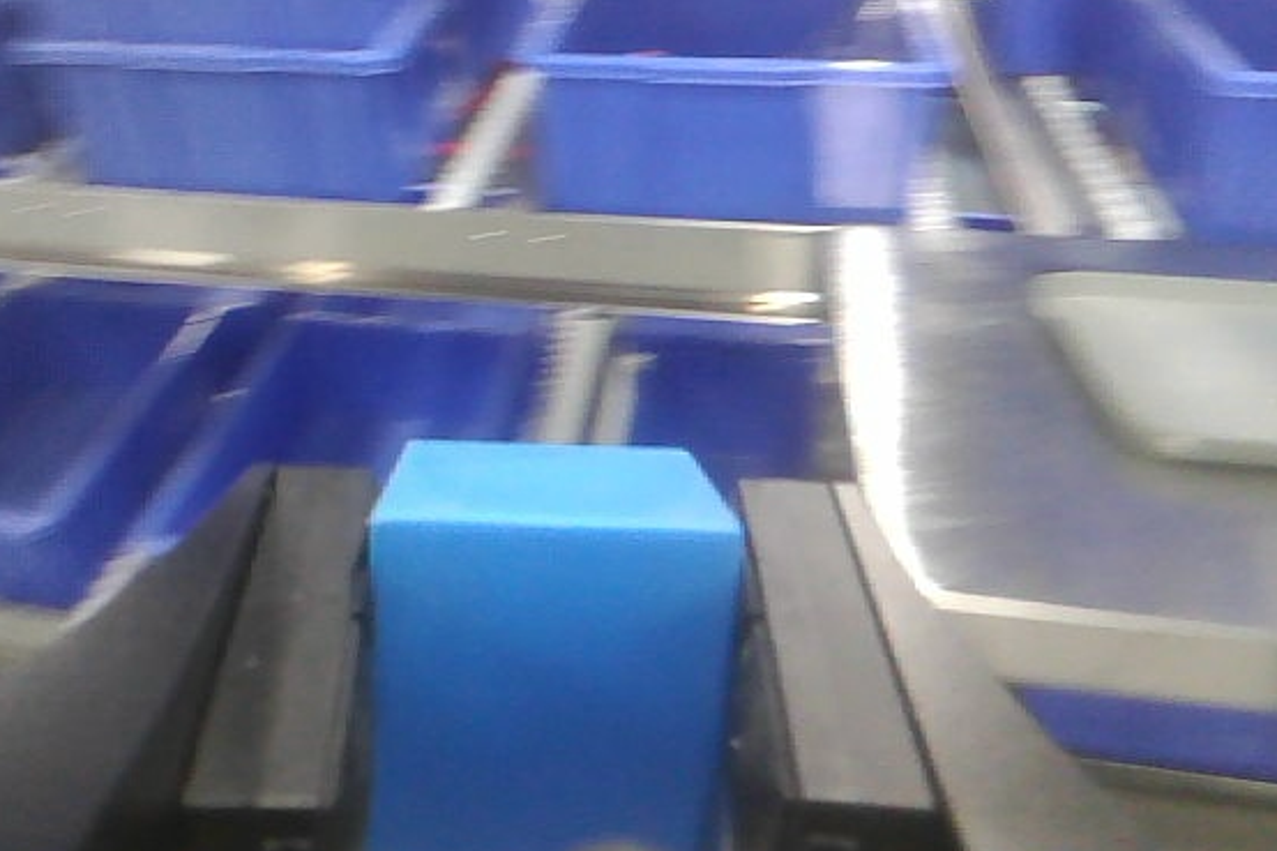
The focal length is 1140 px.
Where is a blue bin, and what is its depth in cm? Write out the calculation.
Position in the image: (743, 74)
Edge pixels: (542, 72), (947, 81)
Size in pixels = √((947 - 542)² + (81 - 72)²) = 405 px
Real size ≈ 32.3 cm
Depth = focal length · real size / size in pixels = 1140 · 32.3 / 405 = 90.9 cm
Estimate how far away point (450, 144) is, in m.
1.217
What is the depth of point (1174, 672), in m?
0.503
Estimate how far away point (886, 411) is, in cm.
67.7
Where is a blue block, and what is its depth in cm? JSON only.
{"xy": [558, 582], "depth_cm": 10.3}
